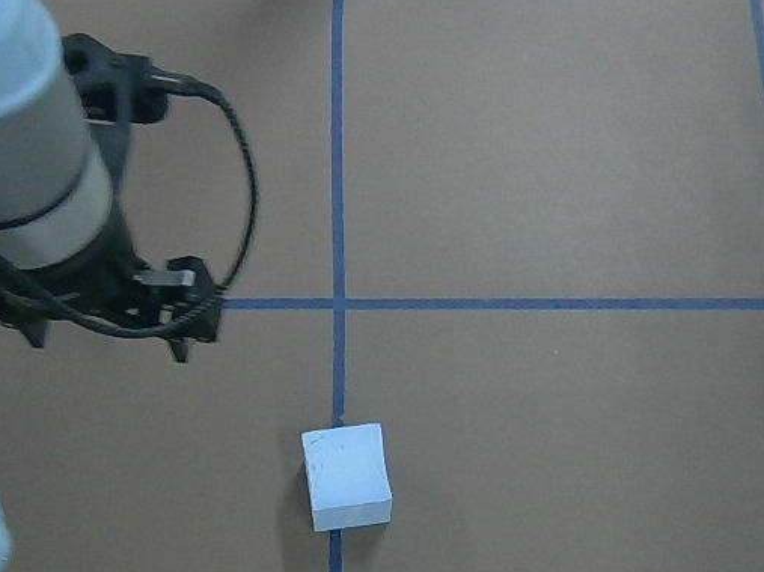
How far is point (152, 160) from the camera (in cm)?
94.6
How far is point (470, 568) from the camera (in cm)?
82.0
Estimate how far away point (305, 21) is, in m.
1.008
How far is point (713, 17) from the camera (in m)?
1.018
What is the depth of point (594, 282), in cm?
90.7
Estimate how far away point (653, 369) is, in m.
0.886
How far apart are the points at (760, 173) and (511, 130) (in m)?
0.227
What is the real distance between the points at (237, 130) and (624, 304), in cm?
38.4
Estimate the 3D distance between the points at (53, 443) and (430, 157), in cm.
41.5
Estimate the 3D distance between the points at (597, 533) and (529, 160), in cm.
34.9
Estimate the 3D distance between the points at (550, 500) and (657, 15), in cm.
50.8
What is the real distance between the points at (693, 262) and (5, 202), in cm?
65.8
